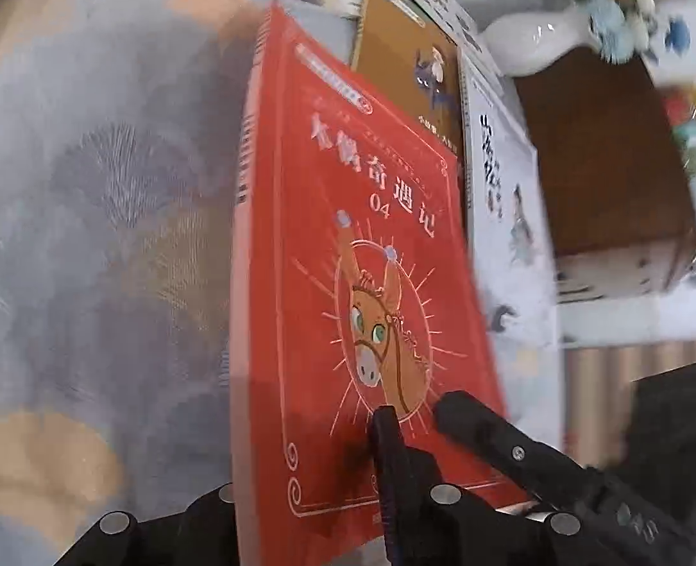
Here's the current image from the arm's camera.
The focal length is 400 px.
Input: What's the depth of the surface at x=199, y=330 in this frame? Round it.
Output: Depth: 13 centimetres.
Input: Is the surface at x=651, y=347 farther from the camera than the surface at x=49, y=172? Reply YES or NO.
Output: YES
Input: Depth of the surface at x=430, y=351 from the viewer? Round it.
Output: Roughly 16 centimetres from the viewpoint.
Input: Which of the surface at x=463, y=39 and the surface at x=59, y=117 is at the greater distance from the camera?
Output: Looks like the surface at x=463, y=39.
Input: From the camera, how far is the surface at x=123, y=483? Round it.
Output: Roughly 10 centimetres from the viewpoint.
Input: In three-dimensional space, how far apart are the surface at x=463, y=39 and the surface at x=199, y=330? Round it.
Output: Approximately 43 centimetres.
